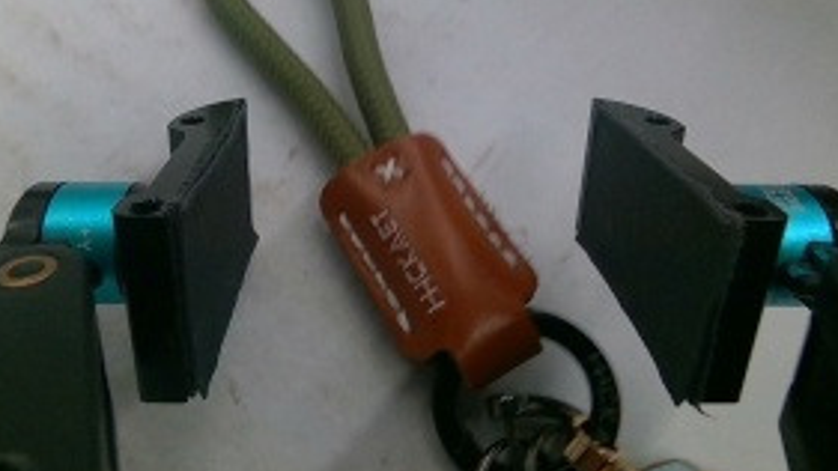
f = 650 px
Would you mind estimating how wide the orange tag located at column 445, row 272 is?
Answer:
0.9in.
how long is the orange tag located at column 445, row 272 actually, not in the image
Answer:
1.6in.
